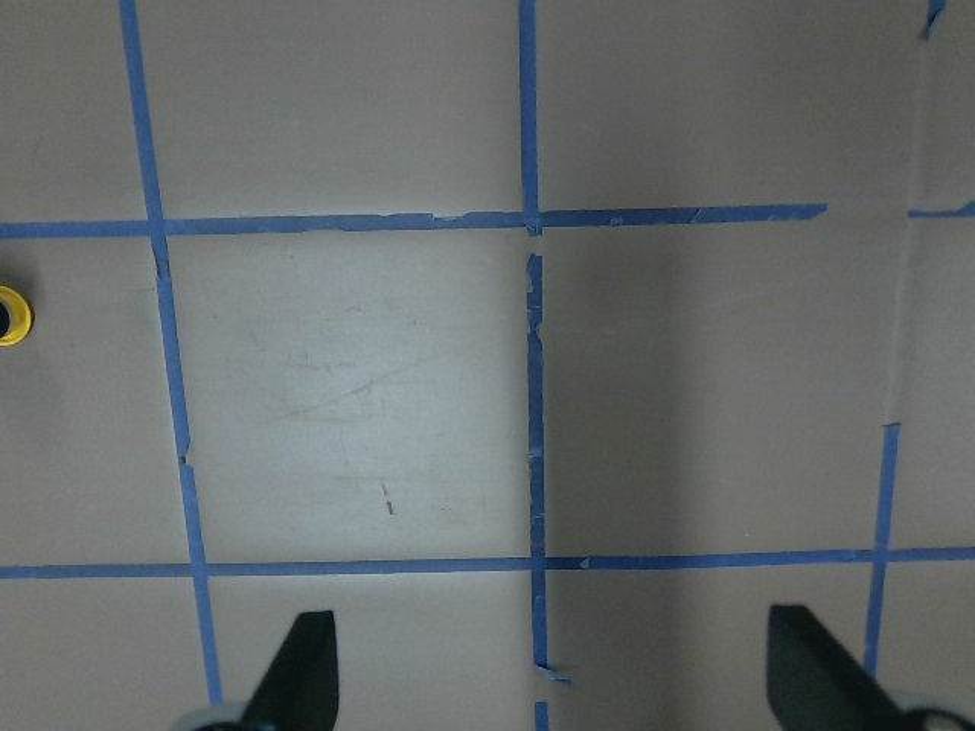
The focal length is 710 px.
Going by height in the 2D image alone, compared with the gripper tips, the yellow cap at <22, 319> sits higher.
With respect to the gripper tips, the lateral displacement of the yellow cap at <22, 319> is 0.321 m to the left.
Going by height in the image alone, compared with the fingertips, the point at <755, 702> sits lower.
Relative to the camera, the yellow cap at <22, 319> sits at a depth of 0.460 m.
